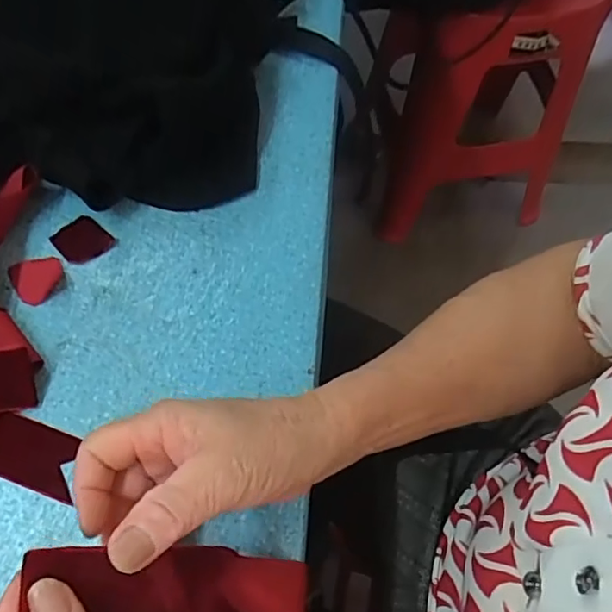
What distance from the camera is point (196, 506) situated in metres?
0.23

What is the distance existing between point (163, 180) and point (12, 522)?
24.0 centimetres

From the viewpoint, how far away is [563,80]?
1100 millimetres

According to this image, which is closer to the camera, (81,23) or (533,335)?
(533,335)

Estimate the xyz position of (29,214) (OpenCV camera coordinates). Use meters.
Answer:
(-0.198, -0.061, 0.416)

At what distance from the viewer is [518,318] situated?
330mm

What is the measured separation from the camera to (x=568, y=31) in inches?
39.25

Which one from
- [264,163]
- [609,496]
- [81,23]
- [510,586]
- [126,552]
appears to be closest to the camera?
[126,552]

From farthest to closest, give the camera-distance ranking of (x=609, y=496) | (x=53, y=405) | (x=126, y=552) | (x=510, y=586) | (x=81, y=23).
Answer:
(x=81, y=23) > (x=53, y=405) > (x=510, y=586) > (x=609, y=496) > (x=126, y=552)

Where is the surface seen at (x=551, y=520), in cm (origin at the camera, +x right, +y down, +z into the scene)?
(11.8, 10.6, 27.2)

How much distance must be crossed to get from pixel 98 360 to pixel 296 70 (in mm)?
286

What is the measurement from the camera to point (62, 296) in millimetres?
384

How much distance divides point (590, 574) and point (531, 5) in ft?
2.93

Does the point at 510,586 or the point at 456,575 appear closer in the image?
the point at 510,586

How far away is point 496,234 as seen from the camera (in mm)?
1485

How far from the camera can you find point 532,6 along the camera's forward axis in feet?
3.03

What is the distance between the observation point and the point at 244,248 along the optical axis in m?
0.41

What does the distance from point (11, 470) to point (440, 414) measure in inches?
9.83

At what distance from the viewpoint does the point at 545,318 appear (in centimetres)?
33.3

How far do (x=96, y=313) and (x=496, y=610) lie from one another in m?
0.31

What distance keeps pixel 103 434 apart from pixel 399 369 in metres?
0.15

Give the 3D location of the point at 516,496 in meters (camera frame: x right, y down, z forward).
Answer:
(0.131, 0.122, 0.354)

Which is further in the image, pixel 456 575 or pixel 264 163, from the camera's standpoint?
pixel 264 163
